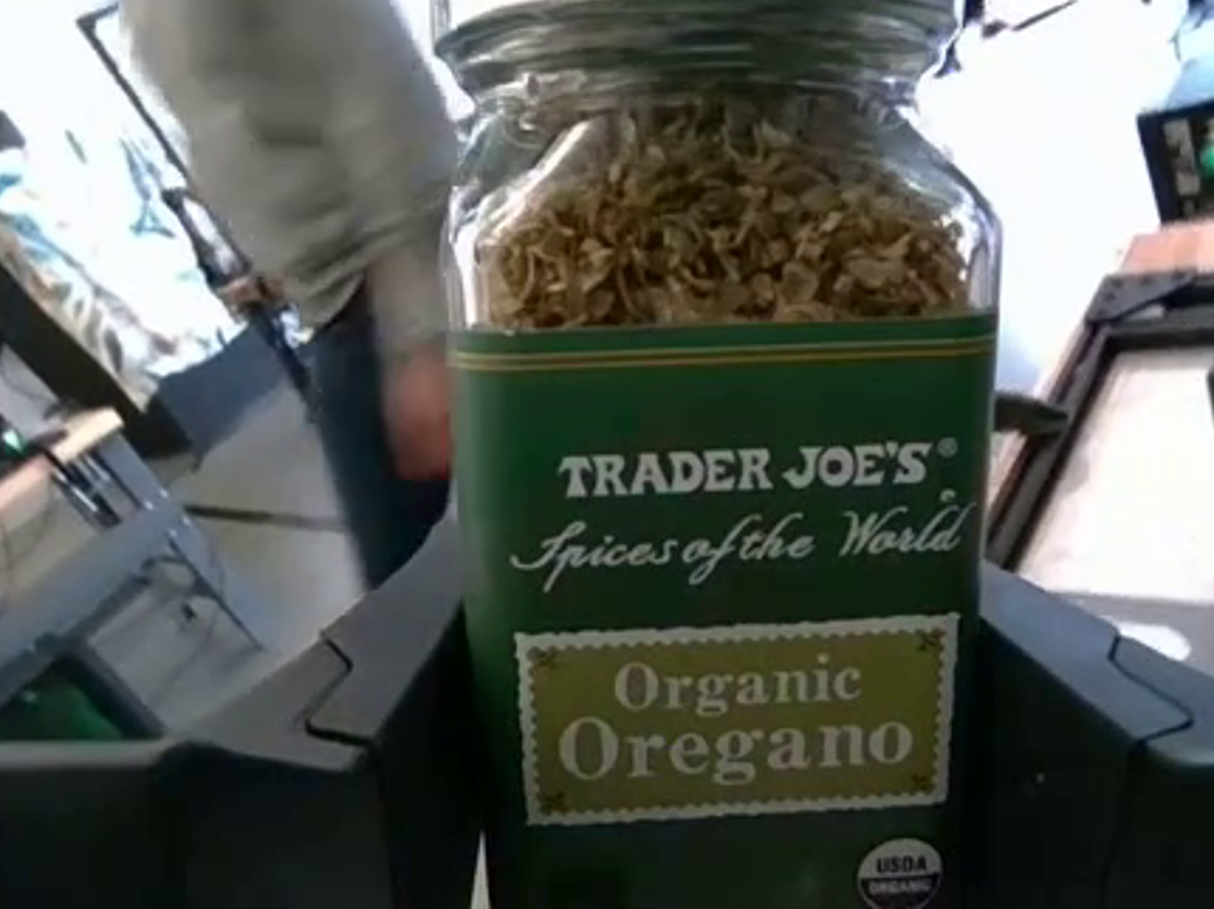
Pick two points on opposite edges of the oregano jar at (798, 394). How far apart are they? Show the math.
Physical size ≈ 4.0 cm
Opposite edges: (456, 410), (992, 386)
Size in the image = √((992 − 456)² + (410 − 386)²) = 537 px
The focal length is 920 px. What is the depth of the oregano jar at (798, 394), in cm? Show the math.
Distance from the camera = focal length × physical size ÷ size in the image = 920 × 4.0 ÷ 537 = 6.9 cm
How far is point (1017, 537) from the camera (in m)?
0.52
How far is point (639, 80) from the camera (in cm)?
6.7
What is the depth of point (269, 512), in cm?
377.1
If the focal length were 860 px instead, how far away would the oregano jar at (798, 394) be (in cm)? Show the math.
Distance from the camera = focal length × physical size ÷ size in the image = 860 × 4.0 ÷ 537 = 6.4 cm
